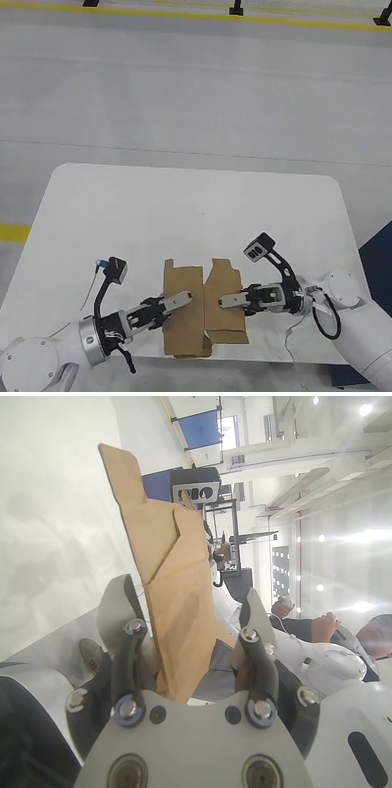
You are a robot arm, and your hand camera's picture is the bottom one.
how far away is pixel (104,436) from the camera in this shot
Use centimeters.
47.3 centimeters
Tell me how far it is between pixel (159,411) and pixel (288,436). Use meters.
3.847 meters
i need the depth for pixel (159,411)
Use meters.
2.925 meters
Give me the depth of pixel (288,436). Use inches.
182.6 inches
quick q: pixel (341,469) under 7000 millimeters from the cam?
yes
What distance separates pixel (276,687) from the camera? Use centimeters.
7.1 centimeters
